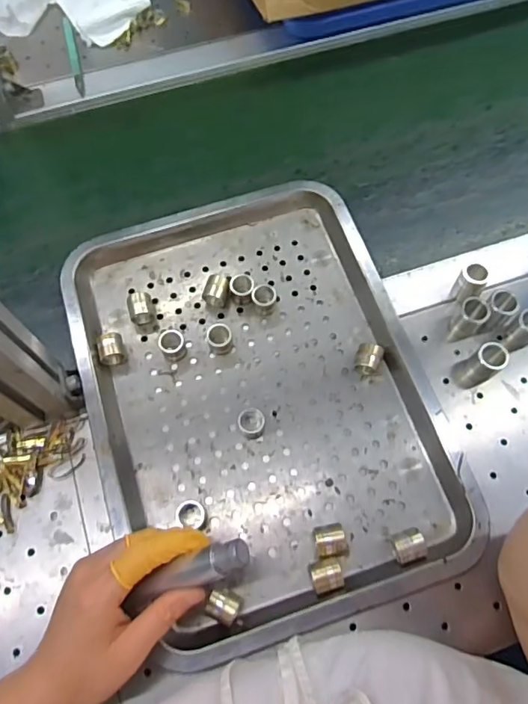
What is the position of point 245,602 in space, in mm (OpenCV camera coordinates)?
(-13, 174, 358)

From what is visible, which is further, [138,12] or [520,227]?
[138,12]

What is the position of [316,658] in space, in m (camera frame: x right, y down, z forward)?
(0.030, 0.174, 0.293)

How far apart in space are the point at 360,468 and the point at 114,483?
0.182 metres

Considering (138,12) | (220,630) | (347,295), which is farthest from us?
(138,12)

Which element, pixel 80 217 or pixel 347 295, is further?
pixel 80 217

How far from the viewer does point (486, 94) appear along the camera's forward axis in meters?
0.545

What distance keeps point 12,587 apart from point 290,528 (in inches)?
7.84

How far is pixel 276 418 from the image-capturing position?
1.327ft

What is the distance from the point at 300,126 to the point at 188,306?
0.238 meters

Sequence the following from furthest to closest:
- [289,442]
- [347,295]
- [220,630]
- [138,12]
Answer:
[138,12], [347,295], [289,442], [220,630]

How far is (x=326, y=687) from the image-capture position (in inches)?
10.67

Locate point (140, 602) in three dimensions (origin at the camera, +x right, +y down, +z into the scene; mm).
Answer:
(-73, 150, 307)

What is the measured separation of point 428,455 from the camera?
1.273 ft

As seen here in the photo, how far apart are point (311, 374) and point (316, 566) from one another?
0.473 feet

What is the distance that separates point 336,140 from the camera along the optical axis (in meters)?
0.524

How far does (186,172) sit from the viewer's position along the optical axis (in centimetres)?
51.0

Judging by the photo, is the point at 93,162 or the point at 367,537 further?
the point at 93,162

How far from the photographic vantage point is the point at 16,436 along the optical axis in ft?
1.291

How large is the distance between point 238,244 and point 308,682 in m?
0.335

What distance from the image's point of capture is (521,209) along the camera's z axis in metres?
0.488

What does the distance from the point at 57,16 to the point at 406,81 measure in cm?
39.8

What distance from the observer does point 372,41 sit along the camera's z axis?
1.880ft
